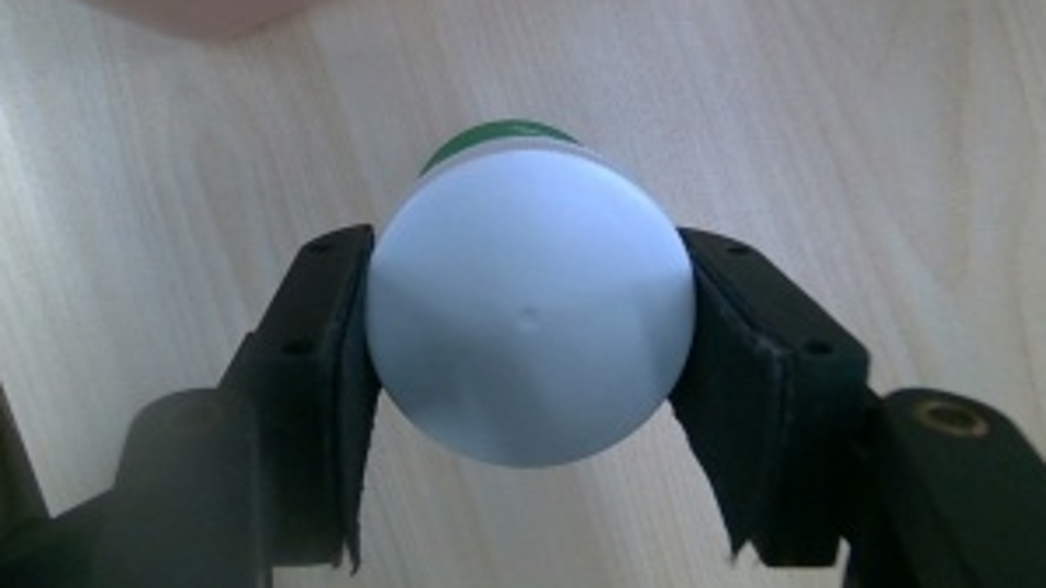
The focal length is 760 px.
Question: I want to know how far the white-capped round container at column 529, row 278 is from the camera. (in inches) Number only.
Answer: 3.4

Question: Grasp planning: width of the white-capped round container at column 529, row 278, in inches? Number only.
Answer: 1.5

